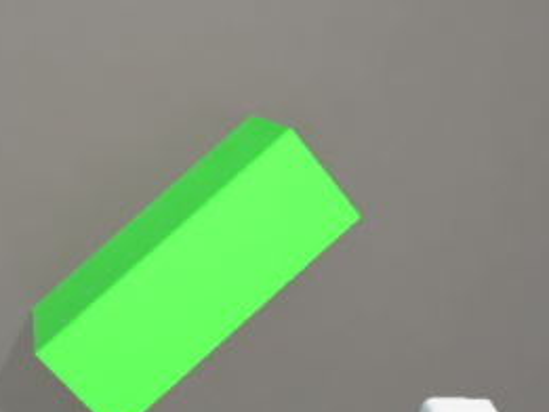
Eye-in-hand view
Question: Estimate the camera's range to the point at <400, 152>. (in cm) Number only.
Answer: 20.8

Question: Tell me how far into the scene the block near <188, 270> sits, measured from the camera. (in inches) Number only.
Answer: 6.4

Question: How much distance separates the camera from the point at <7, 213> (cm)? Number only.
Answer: 17.2

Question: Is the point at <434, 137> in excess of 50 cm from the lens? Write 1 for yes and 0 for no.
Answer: 0

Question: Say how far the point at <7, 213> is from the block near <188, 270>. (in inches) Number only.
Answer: 2.0

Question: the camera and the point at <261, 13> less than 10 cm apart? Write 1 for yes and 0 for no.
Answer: 0

